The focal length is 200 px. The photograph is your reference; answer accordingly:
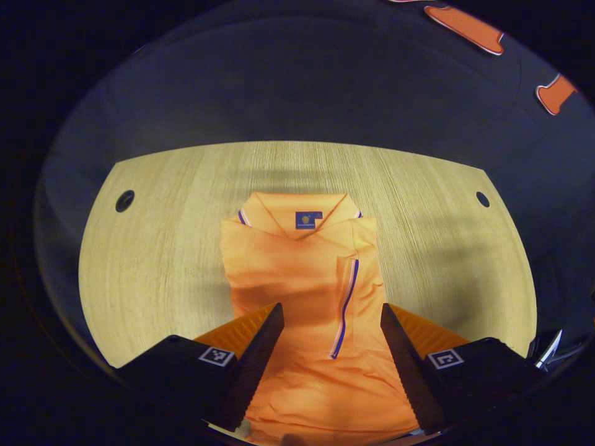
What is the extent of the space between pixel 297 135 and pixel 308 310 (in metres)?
0.346

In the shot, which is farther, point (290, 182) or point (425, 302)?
point (290, 182)

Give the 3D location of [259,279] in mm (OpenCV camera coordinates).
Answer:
(-51, 82, 244)

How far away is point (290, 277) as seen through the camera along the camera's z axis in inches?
9.71

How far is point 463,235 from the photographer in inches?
11.39

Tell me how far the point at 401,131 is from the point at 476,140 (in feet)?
0.727

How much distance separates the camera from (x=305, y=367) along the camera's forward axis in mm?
187

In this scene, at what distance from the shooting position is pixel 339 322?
0.218 metres

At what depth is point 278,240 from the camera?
0.271 meters

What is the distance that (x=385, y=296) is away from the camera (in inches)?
9.38

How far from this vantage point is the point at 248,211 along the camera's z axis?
29.1 centimetres

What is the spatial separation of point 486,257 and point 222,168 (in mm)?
575

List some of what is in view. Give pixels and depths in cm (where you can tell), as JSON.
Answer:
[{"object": "wooden table", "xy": [153, 248]}, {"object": "small blue label", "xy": [308, 219], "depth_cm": 29.4}]

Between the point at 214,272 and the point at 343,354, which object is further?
the point at 214,272

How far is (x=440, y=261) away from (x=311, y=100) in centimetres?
37.9

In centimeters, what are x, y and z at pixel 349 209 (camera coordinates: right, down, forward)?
(8.1, -2.4, 30.1)

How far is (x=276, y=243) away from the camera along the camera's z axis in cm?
26.9

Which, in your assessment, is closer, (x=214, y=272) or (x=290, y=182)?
(x=214, y=272)
